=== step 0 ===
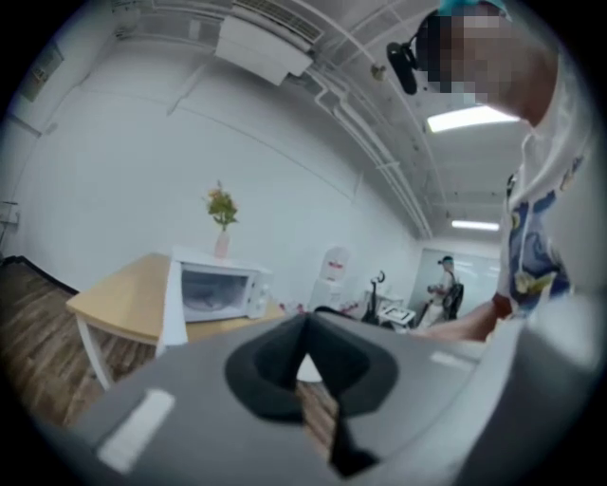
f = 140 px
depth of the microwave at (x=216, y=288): 0.68 m
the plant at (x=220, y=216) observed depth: 0.59 m
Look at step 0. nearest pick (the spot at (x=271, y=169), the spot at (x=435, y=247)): the spot at (x=271, y=169)
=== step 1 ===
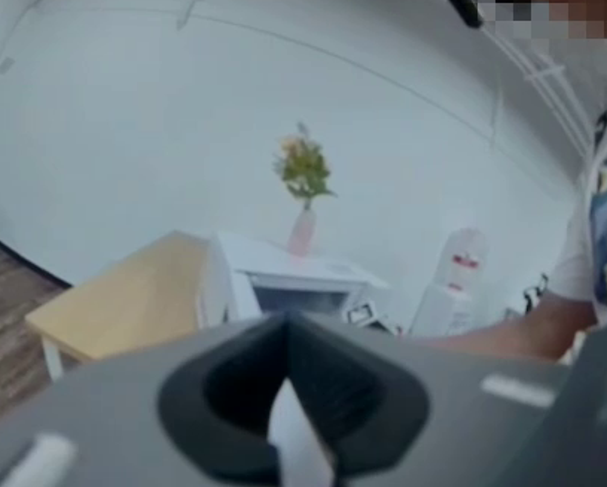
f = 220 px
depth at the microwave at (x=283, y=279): 0.44 m
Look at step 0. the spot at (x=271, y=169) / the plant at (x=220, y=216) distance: 1.08 m
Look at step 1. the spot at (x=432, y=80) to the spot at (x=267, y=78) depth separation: 0.20 m
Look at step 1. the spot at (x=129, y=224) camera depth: 1.14 m
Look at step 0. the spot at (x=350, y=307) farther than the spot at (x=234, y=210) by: 1.56 m
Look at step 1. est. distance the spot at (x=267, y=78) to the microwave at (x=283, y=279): 1.27 m
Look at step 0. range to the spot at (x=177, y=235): 1.01 m
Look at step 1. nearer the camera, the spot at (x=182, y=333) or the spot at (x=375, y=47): the spot at (x=182, y=333)
